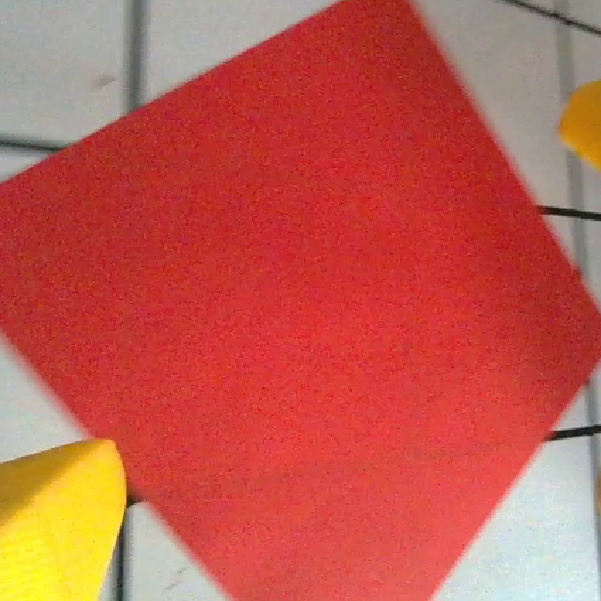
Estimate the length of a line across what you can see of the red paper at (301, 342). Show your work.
True size ≈ 19.5 cm
Edge pixels: (154, 103), (445, 574)
Apparent size = √((445 − 154)² + (574 − 103)²) = 554 px
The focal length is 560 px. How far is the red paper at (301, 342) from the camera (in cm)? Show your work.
Distance from the camera = focal length × true size ÷ apparent size = 560 × 19.5 ÷ 554 = 19.7 cm
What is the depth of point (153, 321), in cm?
16.8
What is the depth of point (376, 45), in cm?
22.1
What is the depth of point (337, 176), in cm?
20.5
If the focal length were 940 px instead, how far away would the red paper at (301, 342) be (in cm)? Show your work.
Distance from the camera = focal length × true size ÷ apparent size = 940 × 19.5 ÷ 554 = 33.1 cm
